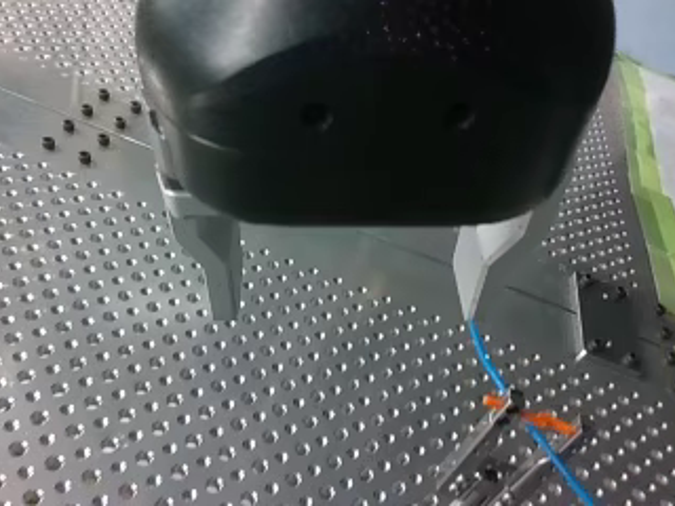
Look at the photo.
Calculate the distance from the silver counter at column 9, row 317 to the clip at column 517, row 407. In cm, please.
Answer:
The real-world distance between the silver counter at column 9, row 317 and the clip at column 517, row 407 is approximately 30.0 cm.
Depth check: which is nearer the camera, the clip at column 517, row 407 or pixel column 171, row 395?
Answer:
For the clip at column 517, row 407 versus pixel column 171, row 395, closer to the camera is the clip at column 517, row 407.
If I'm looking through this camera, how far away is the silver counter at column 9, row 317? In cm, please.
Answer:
Relative to the camera, the silver counter at column 9, row 317 sits at a depth of 37.4 cm.
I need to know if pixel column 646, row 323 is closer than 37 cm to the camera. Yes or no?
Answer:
no
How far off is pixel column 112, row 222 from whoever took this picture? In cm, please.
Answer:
From the viewpoint of this photo, pixel column 112, row 222 is 45.9 cm away.
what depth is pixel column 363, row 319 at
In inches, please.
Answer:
Pixel column 363, row 319 lies at roughly 18.3 in from the camera.
